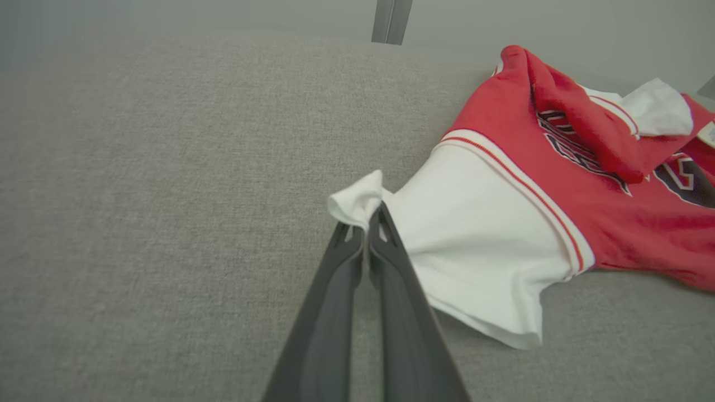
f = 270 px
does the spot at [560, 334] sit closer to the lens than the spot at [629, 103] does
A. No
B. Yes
B. Yes
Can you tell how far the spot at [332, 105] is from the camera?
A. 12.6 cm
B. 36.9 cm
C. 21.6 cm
C. 21.6 cm
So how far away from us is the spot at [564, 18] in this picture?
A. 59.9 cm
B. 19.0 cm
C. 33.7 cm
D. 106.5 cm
A. 59.9 cm
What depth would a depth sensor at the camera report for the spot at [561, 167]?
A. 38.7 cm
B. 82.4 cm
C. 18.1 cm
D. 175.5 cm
C. 18.1 cm
